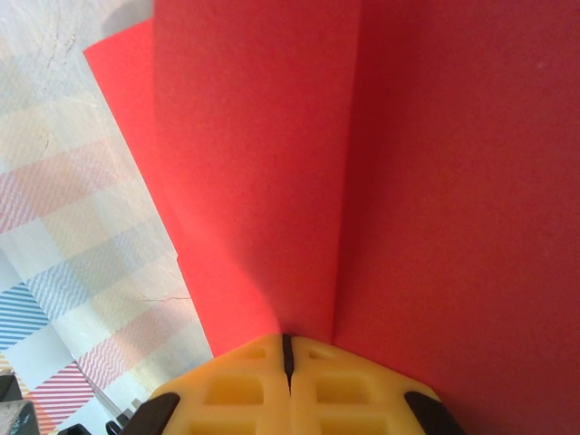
Where along the depth axis is the spot at (144,41), counting from the camera? 72 mm.
From the spot at (227,66), how far is the spot at (257,357)? 58 mm.
Give the depth of the spot at (22,212) relative to the camera. 272 mm.
How far apart, point to point, are the spot at (544,273) and the spot at (22,212)? 328 mm.
I'm checking: the spot at (257,357) further than 100 mm from the camera? No.
Tell me which of the spot at (100,26) and the spot at (95,149) is more distant from the lens. The spot at (95,149).
depth of the spot at (227,66) 60 mm.
Where along the depth axis is the spot at (544,273), counting from the camera? 44 mm.
